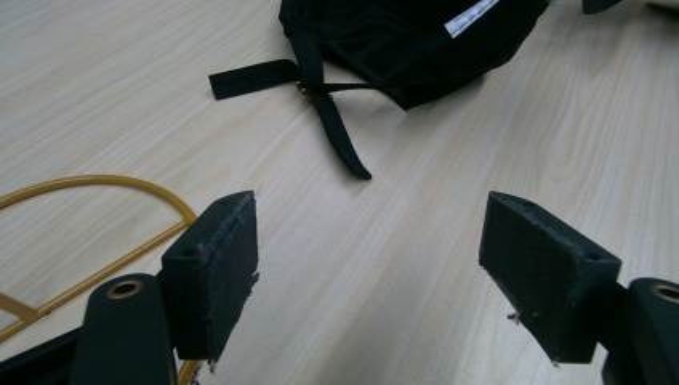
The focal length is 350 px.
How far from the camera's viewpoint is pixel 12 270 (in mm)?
168

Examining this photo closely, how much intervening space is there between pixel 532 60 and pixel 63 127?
0.342 meters

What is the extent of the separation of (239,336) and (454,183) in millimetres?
138

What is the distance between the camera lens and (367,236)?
0.180m

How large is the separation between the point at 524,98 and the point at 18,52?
0.390 meters

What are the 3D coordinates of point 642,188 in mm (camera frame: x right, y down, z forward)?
(174, -2, 198)

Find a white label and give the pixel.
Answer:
(471, 16)

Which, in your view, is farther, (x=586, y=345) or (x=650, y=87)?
(x=650, y=87)

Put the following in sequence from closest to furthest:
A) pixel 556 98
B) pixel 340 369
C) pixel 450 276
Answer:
1. pixel 340 369
2. pixel 450 276
3. pixel 556 98

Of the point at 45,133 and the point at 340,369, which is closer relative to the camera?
the point at 340,369

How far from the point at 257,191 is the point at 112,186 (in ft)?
0.273

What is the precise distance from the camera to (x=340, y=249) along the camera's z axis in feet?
0.575

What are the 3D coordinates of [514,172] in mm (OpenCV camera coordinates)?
(103, -12, 205)

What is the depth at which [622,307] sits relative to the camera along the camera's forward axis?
0.212ft

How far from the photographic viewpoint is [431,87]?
242mm

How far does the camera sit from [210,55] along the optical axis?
0.898 ft

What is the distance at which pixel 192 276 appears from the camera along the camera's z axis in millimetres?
67

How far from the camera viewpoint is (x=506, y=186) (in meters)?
0.198
